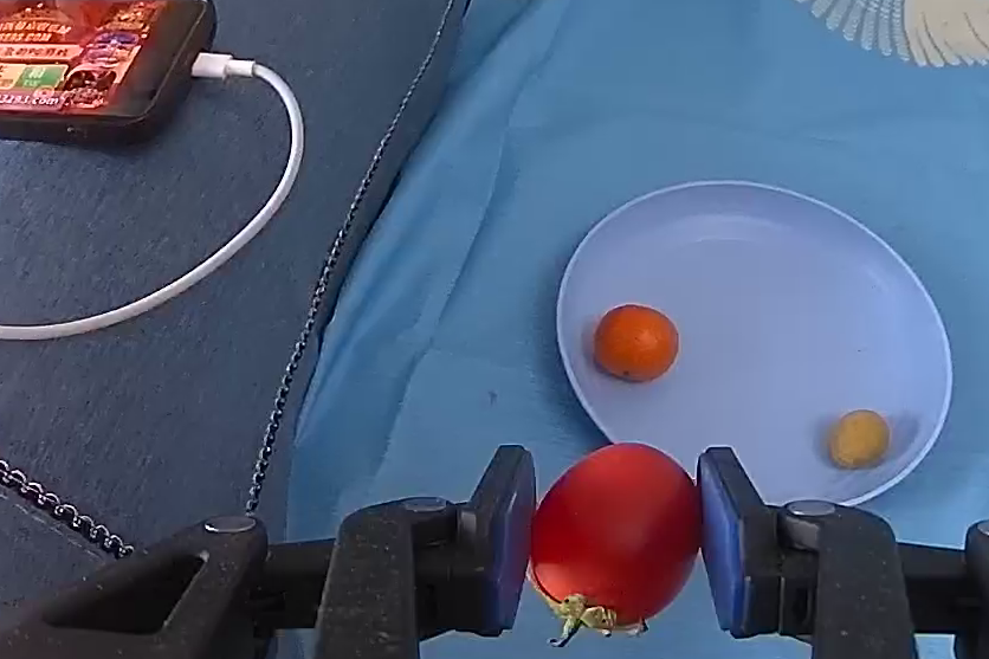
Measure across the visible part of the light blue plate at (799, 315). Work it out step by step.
Physical span ≈ 19.6 cm
Edges: (568, 262), (947, 411)
Span in pixels = √((947 - 568)² + (411 - 262)²) = 407 px
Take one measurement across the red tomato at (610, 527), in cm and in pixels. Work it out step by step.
Physical span ≈ 2.7 cm
Edges: (573, 466), (659, 609)
Span in pixels = √((659 - 573)² + (609 - 466)²) = 167 px
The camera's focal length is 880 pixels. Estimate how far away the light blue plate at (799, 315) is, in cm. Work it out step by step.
Distance = focal length × physical span / span in pixels = 880 × 19.6 / 407 = 42.4 cm
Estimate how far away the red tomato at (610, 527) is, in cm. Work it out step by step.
Distance = focal length × physical span / span in pixels = 880 × 2.7 / 167 = 14.2 cm
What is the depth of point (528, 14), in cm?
54.9
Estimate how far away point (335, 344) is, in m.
0.390
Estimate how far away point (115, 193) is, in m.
0.257
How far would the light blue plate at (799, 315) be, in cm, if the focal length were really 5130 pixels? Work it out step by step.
Distance = focal length × physical span / span in pixels = 5130 × 19.6 / 407 = 247.0 cm
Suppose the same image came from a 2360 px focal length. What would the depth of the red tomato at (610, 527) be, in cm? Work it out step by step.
Distance = focal length × physical span / span in pixels = 2360 × 2.7 / 167 = 38.2 cm
